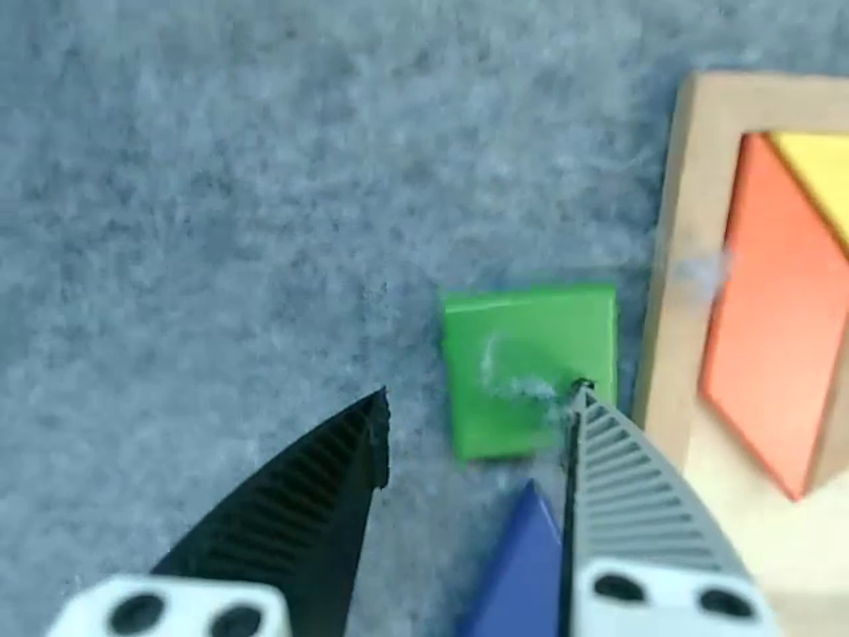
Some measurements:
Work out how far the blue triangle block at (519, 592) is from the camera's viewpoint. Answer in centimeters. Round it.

13

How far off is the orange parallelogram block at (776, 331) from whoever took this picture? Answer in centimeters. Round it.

12

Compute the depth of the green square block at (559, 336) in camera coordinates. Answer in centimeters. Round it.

12

